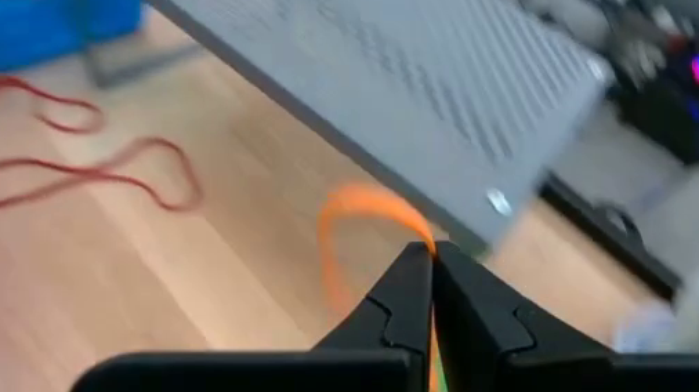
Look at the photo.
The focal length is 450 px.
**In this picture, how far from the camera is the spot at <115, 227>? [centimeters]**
~30.3 cm

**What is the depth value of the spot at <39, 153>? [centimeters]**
~32.4 cm

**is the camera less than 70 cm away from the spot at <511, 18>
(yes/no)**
yes

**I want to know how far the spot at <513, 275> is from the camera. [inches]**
~13.7 in

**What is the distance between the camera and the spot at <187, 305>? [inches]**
~11.1 in

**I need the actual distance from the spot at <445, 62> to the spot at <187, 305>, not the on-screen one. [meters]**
~0.215 m

